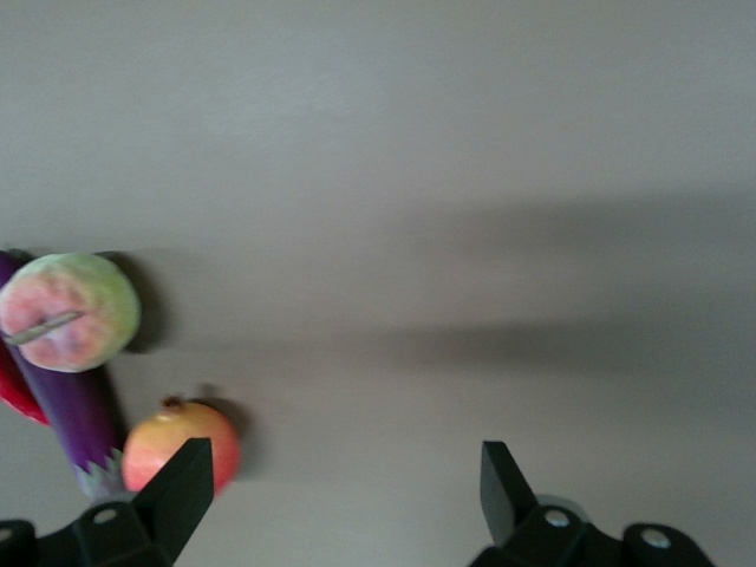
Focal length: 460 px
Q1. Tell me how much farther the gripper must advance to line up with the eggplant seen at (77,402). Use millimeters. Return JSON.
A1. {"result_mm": 185}

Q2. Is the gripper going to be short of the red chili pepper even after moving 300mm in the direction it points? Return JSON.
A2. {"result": false}

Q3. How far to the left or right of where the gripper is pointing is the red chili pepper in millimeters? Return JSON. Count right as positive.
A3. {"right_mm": -280}

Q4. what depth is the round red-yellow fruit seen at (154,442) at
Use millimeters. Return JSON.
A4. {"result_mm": 312}

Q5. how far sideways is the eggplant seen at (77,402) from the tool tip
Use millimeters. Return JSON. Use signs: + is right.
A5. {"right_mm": -223}

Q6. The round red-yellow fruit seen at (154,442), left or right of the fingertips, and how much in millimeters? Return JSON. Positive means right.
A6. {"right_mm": -144}

